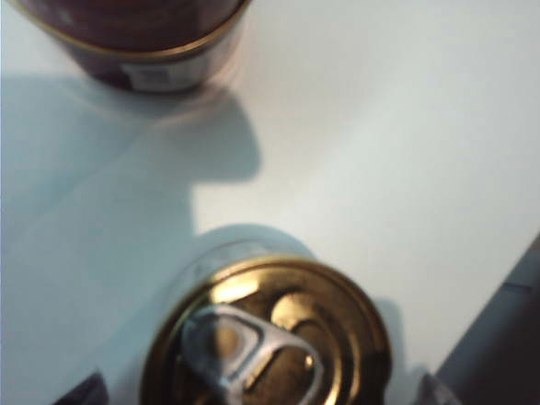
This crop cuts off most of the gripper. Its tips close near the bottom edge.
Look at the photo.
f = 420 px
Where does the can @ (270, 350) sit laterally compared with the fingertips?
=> right by 3mm
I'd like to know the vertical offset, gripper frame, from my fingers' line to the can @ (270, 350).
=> up by 15mm
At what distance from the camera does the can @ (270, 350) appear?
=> 85mm
